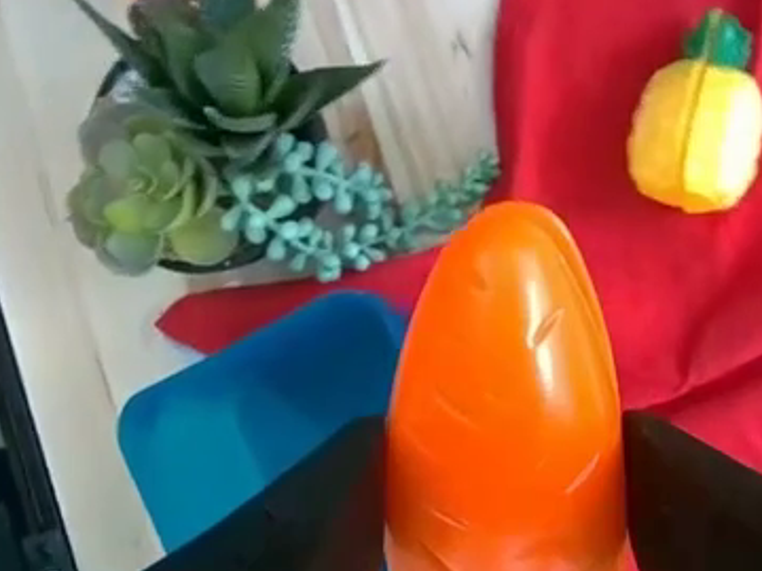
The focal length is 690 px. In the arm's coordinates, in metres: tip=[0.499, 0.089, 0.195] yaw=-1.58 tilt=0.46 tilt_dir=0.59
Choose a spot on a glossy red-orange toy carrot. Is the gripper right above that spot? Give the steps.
Glossy red-orange toy carrot: pixel (504, 440)
Going straight down, the gripper lands at: (512, 440)
Gap right in the picture ≈ 0.003 m
Gap up in the picture ≈ 0.003 m
Picture right, in the arm's axes = (cos(yaw), sin(yaw)) = (cos(-1.58), sin(-1.58)) = (-0.009, -1.000)
Picture up, in the arm's axes = (-sin(yaw), cos(yaw)) = (1.000, -0.009)
Move = gap right · picture right + gap up · picture up = 0.003 · (-0.009, -1.000) + 0.003 · (1.000, -0.009) = (0.003, -0.003) m
New position = tip + move = (0.499, 0.089) + (0.003, -0.003) = (0.502, 0.086) m
Length of the move = √(0.003² + (-0.003)²) = 0.004 m
Lined up (within 0.02 m)? 0.004 < 0.02, so yes
